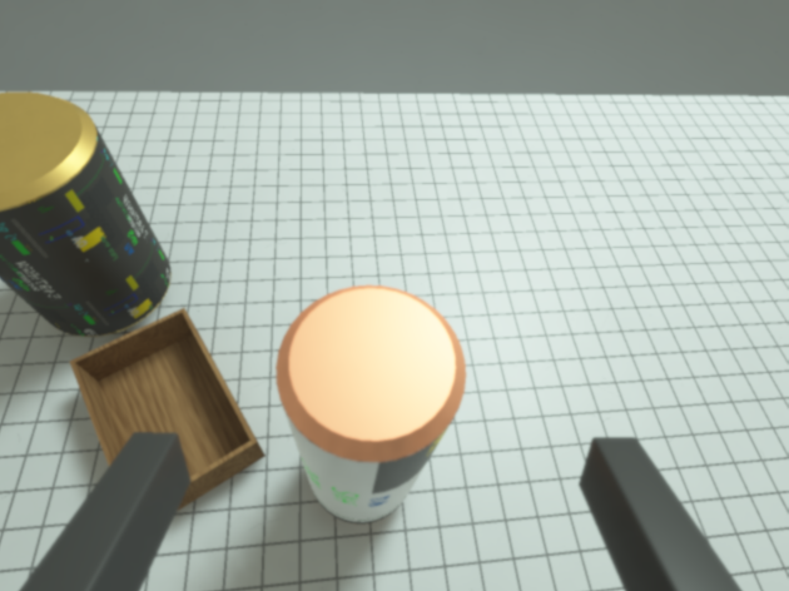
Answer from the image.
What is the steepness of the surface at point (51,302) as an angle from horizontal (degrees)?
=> 90 deg
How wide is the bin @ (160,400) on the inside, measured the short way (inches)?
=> 2 inches
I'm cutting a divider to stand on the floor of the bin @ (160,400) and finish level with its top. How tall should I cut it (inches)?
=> 1 inch
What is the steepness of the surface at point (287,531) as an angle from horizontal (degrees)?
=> 0 deg
